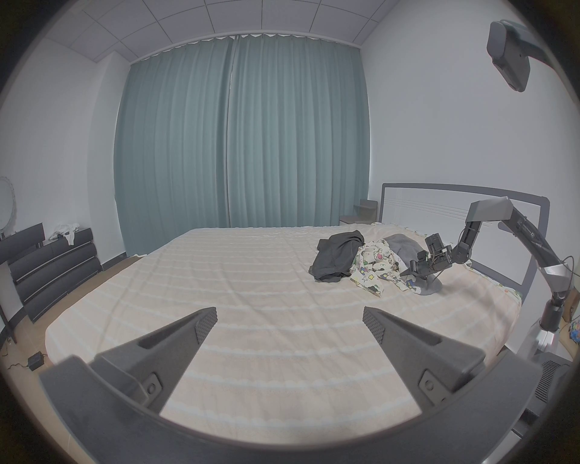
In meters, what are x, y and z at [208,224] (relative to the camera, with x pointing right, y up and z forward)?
(-0.928, 0.080, 1.663)

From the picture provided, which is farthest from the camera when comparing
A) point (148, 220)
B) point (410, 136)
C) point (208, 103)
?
point (148, 220)

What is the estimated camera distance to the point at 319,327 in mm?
370

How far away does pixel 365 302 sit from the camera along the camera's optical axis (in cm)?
45.3

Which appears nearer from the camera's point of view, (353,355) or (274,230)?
(353,355)

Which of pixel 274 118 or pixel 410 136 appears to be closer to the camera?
pixel 410 136

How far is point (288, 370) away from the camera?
25.5 centimetres

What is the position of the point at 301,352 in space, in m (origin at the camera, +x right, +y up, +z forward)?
(0.027, -0.273, 0.301)

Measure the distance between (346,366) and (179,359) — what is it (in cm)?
34.9

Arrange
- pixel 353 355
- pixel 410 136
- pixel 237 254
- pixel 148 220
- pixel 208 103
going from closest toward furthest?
pixel 353 355, pixel 237 254, pixel 410 136, pixel 208 103, pixel 148 220

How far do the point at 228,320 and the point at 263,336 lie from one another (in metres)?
0.111

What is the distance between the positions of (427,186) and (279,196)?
4.573 feet

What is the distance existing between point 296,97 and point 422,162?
4.765ft

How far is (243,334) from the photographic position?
34.3cm

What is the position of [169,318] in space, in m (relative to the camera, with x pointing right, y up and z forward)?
(-0.346, -0.250, 0.345)

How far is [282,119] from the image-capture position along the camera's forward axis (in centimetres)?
147.2

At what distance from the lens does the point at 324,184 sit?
1.726 metres

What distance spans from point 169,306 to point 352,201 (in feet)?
6.568

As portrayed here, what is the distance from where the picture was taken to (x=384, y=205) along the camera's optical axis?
58.87 inches

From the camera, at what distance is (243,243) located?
40.97 inches

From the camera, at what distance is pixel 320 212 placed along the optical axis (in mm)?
1814

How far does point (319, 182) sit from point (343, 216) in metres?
0.545

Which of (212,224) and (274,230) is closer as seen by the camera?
(274,230)
